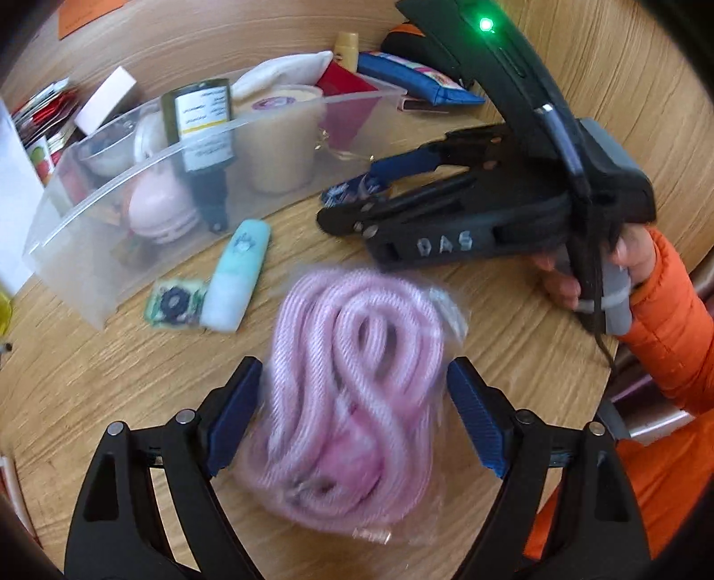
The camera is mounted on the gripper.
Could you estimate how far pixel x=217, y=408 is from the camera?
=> Looks like 74 mm.
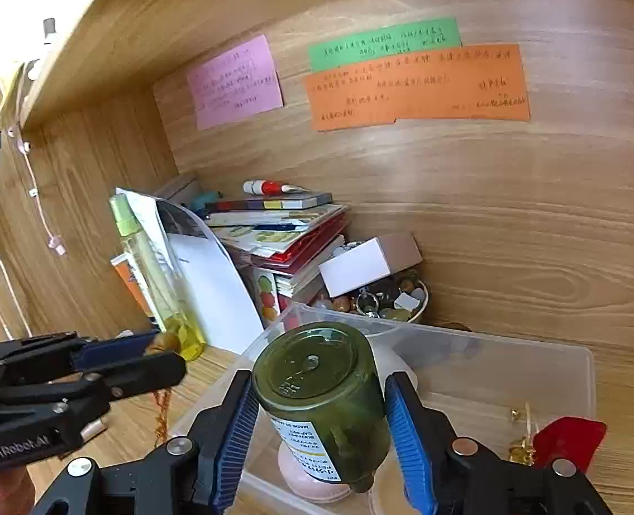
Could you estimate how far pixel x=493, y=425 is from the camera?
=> Looks like 225 mm.
